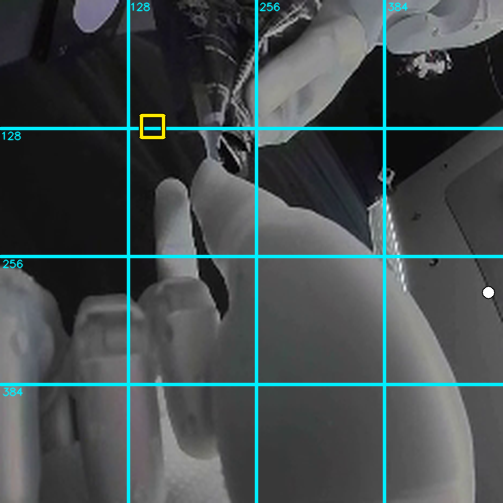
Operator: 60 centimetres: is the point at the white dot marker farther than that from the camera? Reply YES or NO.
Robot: YES
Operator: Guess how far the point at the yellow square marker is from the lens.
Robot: 84.3 centimetres
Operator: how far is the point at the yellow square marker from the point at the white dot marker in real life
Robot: 185.2 centimetres
